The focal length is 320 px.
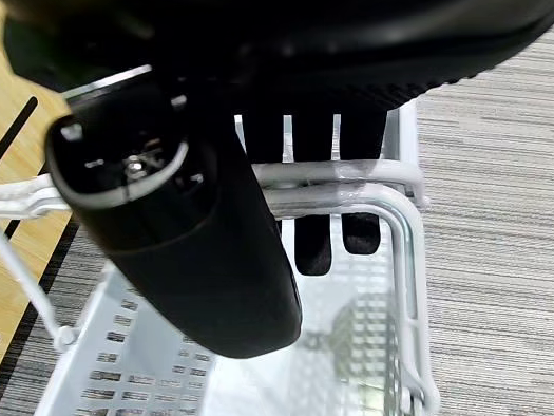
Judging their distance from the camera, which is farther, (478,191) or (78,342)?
(478,191)

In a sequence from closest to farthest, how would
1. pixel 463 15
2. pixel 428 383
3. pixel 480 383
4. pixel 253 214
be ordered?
pixel 463 15, pixel 253 214, pixel 428 383, pixel 480 383

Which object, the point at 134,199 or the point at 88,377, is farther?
the point at 88,377

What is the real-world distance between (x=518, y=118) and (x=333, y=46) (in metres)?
1.050

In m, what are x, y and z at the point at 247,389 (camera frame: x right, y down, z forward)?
(-0.037, 0.225, 0.394)

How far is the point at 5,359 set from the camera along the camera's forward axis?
1.861ft

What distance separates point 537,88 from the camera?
90.3 cm

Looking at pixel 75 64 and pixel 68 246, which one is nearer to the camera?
pixel 75 64

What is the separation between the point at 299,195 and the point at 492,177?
82.6 centimetres

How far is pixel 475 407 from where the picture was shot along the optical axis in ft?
1.690

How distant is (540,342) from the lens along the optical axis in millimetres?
556

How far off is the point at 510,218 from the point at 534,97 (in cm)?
44.2

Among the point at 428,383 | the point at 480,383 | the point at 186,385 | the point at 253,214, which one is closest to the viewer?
the point at 253,214

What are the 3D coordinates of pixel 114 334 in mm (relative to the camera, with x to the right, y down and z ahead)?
(-136, 106, 271)

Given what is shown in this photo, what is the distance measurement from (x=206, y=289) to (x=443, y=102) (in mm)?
1014

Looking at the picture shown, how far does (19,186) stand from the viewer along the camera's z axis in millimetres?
190

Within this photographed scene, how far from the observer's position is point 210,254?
0.212 feet

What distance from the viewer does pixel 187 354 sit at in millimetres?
341

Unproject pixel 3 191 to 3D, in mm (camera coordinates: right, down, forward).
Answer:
(-162, -10, 195)

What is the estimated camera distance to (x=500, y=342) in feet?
1.845

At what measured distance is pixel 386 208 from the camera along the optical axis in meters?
0.114

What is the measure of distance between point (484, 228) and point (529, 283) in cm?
13.4

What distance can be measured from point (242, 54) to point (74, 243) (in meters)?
0.807
